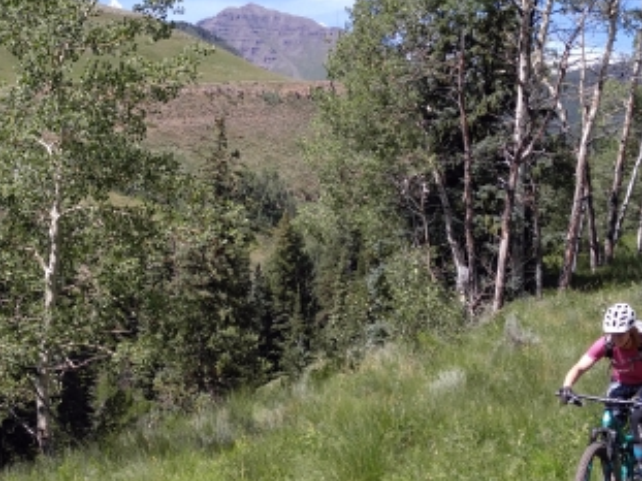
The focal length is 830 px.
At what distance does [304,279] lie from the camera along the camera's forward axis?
6712 centimetres

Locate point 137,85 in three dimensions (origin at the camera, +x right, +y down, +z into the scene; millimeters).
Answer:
(-3342, -2813, 14882)

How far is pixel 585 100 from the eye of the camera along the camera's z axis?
22.8 m

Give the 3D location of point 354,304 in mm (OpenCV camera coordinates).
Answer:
(1818, 3572, 46905)

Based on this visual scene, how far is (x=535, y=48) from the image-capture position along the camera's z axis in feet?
70.4

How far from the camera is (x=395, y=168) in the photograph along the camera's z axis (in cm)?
2370

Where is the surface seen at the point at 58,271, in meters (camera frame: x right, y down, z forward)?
(-4.71, 0.55, 14.78)

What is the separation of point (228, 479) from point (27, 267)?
9.06 m

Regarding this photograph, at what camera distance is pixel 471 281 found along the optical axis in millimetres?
26295

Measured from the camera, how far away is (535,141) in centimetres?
2210

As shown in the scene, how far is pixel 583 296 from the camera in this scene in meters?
20.7

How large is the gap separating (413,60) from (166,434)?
14664 millimetres

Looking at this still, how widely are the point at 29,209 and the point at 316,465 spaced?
923 cm

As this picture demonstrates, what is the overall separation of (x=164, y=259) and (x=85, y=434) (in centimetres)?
345

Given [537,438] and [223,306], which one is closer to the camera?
[537,438]

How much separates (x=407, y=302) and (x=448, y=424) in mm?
11668

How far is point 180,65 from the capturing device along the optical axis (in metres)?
14.9

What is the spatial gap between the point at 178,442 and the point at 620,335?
5.38 meters

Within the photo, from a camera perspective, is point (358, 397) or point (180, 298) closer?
point (358, 397)

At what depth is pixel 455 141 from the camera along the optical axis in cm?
2648

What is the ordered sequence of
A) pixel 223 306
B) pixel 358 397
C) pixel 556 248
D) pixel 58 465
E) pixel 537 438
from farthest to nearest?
pixel 223 306 → pixel 556 248 → pixel 358 397 → pixel 58 465 → pixel 537 438

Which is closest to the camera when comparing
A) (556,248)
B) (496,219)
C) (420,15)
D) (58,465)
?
(58,465)
